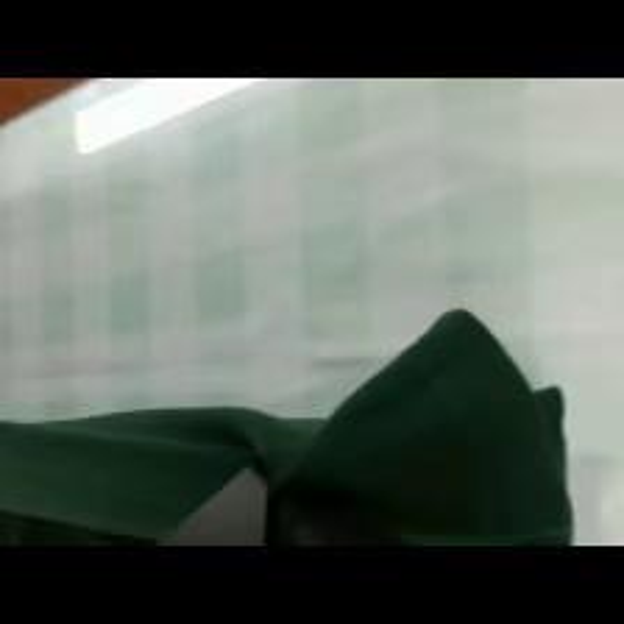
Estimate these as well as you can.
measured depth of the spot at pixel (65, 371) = 18 inches
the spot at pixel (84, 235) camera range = 18 inches
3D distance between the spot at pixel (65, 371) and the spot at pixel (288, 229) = 8 inches
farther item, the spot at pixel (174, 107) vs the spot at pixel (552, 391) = The spot at pixel (174, 107)
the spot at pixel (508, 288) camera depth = 11 inches
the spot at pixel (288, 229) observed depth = 14 inches
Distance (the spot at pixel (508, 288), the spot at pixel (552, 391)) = 2 inches
